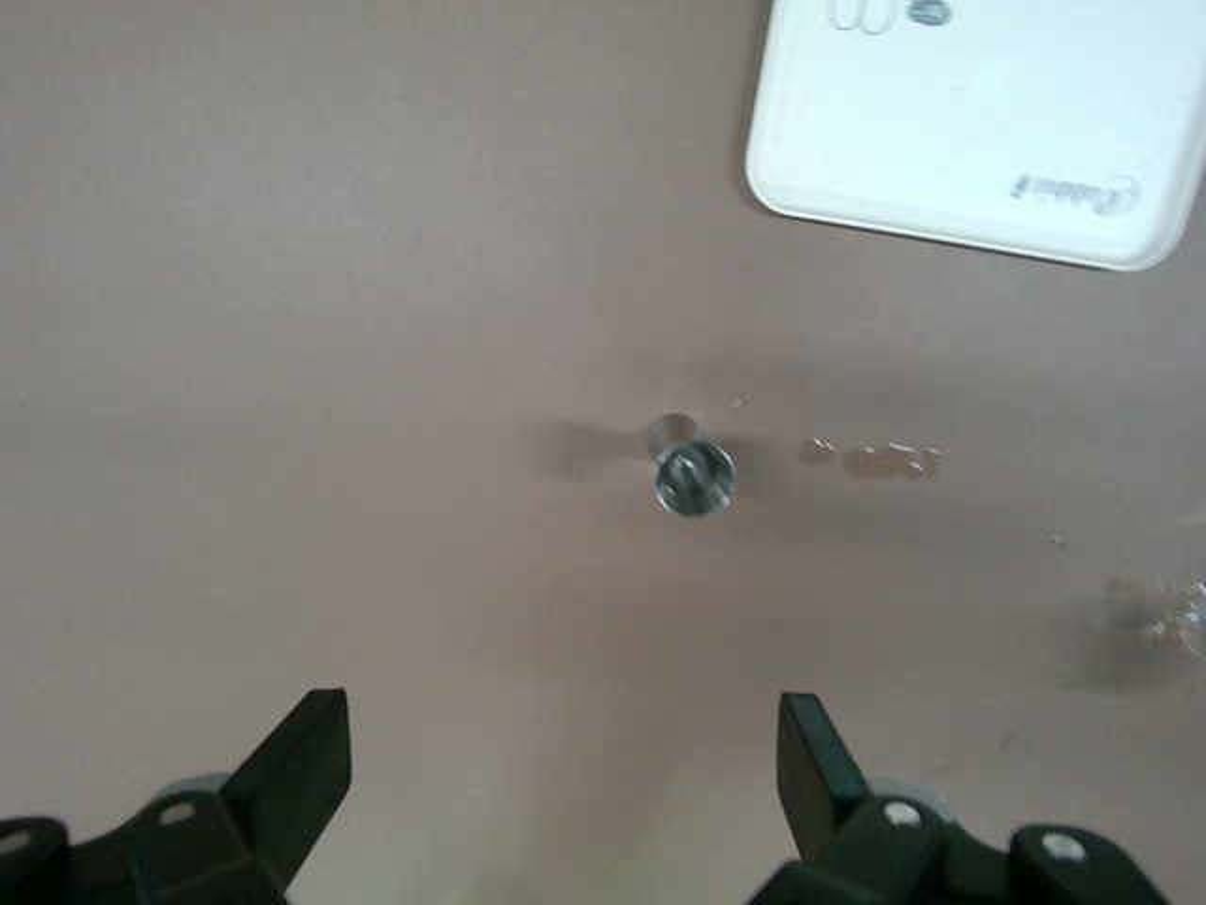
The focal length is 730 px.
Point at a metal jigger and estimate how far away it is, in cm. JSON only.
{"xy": [698, 472], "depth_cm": 44.1}
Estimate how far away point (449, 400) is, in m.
0.53
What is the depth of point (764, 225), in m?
0.51
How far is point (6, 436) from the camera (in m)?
0.53
